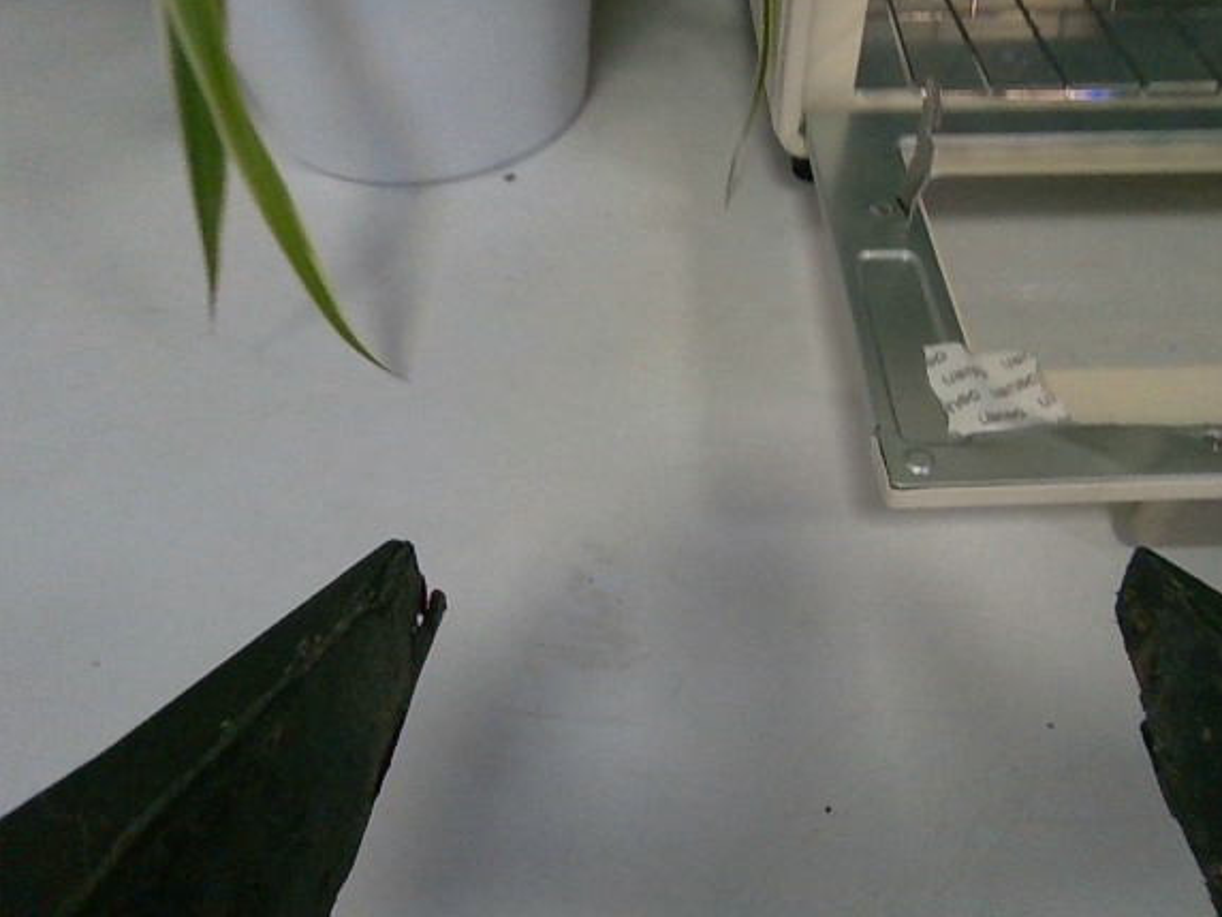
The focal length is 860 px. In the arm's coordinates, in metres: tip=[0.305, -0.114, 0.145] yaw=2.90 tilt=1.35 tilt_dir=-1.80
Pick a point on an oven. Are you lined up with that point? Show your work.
Oven: at (1073, 110)
Where the gripper would land if it went straight down: (737, 891)
Gap right in the picture ~ 0.118 m
Gap up in the picture ~ 0.214 m
Picture right, in the arm's axes = (cos(yaw), sin(yaw)) = (cos(2.90), sin(2.90)) = (-0.971, 0.239)
Picture up, in the arm's axes = (-sin(yaw), cos(yaw)) = (-0.239, -0.971)
Move = gap right * picture right + gap up * picture up = 0.118 * (-0.971, 0.239) + 0.214 * (-0.239, -0.971) = (-0.166, -0.180) m
New position = tip + move = (0.305, -0.114) + (-0.166, -0.180) = (0.139, -0.294) m
Distance to move = sqrt((-0.166)**2 + (-0.180)**2) = 0.245 m
Lined up (within 0.02 m)? 0.245 >= 0.02, so no
